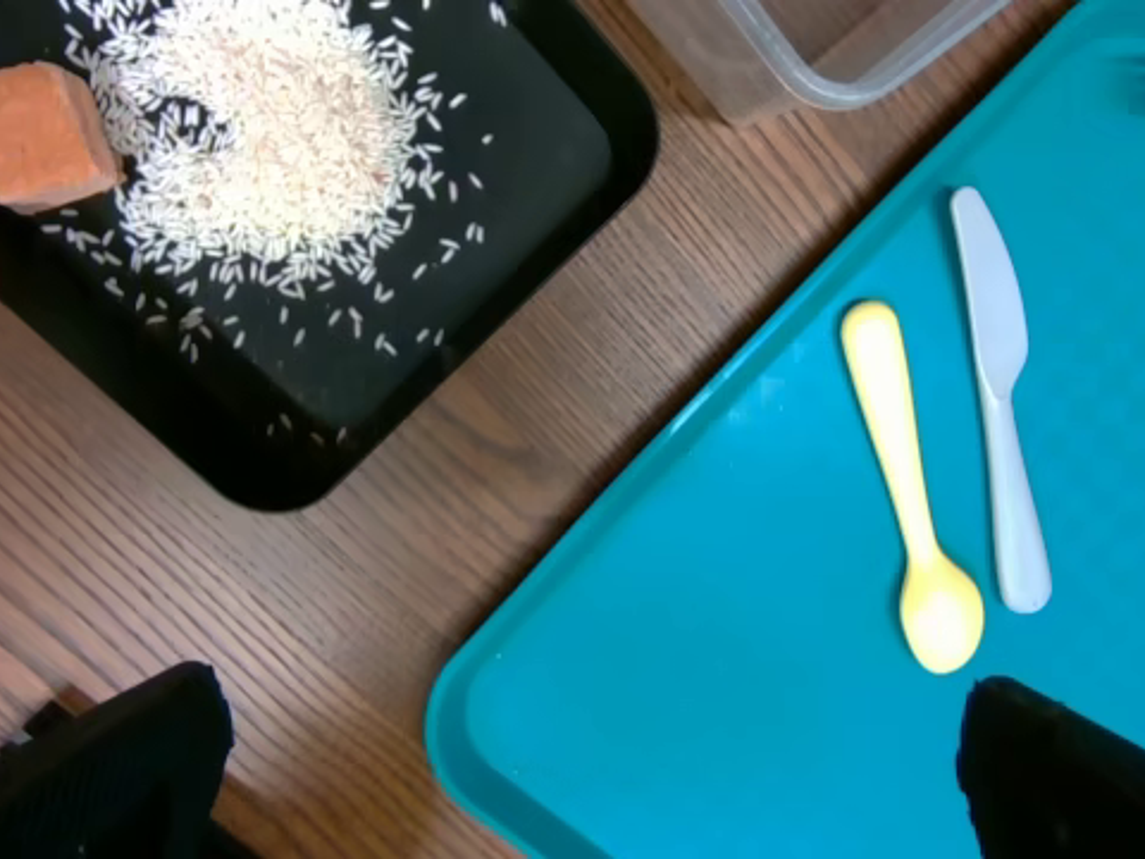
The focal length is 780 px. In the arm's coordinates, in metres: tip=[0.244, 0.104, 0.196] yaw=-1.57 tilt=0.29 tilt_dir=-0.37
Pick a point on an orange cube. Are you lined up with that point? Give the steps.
Orange cube: pixel (17, 115)
Where the gripper would land: (536, 422)
Offset right in the image ≈ -0.157 m
Offset up in the image ≈ 0.101 m
Image right, in the arm's axes = (cos(yaw), sin(yaw)) = (cos(-1.57), sin(-1.57)) = (0.001, -1.000)
Image up, in the arm's axes = (-sin(yaw), cos(yaw)) = (1.000, 0.001)
Move = offset right × image right + offset up × image up = -0.157 × (0.001, -1.000) + 0.101 × (1.000, 0.001) = (0.101, 0.157) m
New position = tip + move = (0.244, 0.104) + (0.101, 0.157) = (0.345, 0.261) m
Length of the move = √(0.101² + 0.157²) = 0.187 m
Lined up (within 0.02 m)? 0.187 ≥ 0.02, so no
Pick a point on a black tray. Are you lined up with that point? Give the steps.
Black tray: pixel (559, 103)
Where the gripper would land: (536, 422)
Offset right in the image ≈ 0.009 m
Offset up in the image ≈ 0.114 m
Image right, in the arm's axes = (cos(yaw), sin(yaw)) = (cos(-1.57), sin(-1.57)) = (0.001, -1.000)
Image up, in the arm's axes = (-sin(yaw), cos(yaw)) = (1.000, 0.001)
Move = offset right × image right + offset up × image up = 0.009 × (0.001, -1.000) + 0.114 × (1.000, 0.001) = (0.114, -0.009) m
New position = tip + move = (0.244, 0.104) + (0.114, -0.009) = (0.358, 0.095) m
Length of the move = √(0.114² + (-0.009)²) = 0.114 m
Lined up (within 0.02 m)? 0.114 ≥ 0.02, so no
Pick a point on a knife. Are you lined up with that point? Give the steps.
Knife: pixel (993, 299)
Where the gripper would land: (536, 422)
Offset right in the image ≈ 0.175 m
Offset up in the image ≈ 0.048 m
Image right, in the arm's axes = (cos(yaw), sin(yaw)) = (cos(-1.57), sin(-1.57)) = (0.001, -1.000)
Image up, in the arm's axes = (-sin(yaw), cos(yaw)) = (1.000, 0.001)
Move = offset right × image right + offset up × image up = 0.175 × (0.001, -1.000) + 0.048 × (1.000, 0.001) = (0.048, -0.175) m
New position = tip + move = (0.244, 0.104) + (0.048, -0.175) = (0.292, -0.071) m
Length of the move = √(0.048² + (-0.175)²) = 0.181 m
Lined up (within 0.02 m)? 0.181 ≥ 0.02, so no
